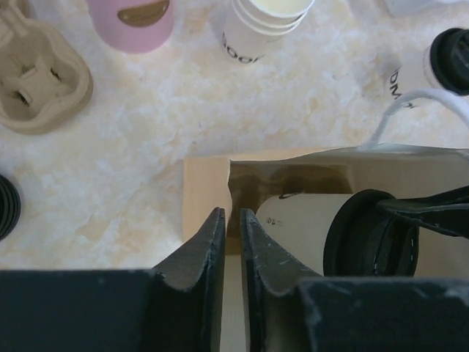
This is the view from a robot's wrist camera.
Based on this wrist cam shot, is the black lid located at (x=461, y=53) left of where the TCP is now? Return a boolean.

false

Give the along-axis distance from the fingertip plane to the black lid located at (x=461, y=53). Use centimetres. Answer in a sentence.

The approach-axis offset between the TCP and the black lid located at (x=461, y=53) is 29.1 cm.

